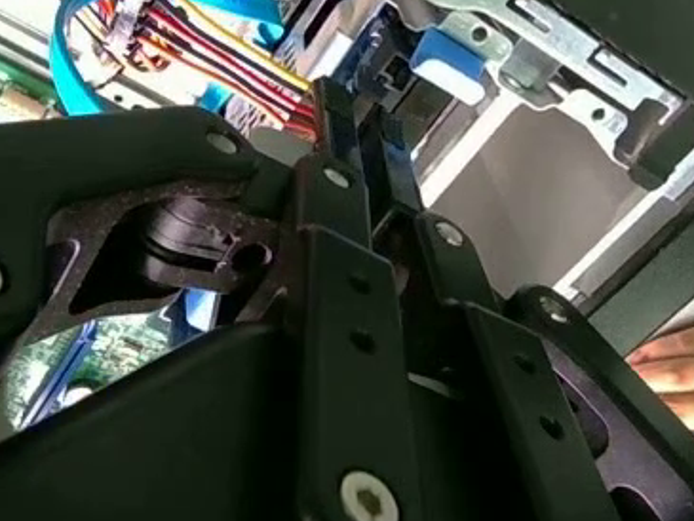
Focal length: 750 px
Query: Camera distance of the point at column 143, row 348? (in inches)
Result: 15.6in.
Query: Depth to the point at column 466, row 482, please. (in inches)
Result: 3.4in.
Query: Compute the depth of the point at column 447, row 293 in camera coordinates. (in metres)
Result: 0.114m.
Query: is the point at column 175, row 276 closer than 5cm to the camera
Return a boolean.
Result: False
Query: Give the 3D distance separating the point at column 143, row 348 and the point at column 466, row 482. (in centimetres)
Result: 33.3cm.
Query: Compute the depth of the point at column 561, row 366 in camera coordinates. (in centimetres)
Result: 11.7cm.
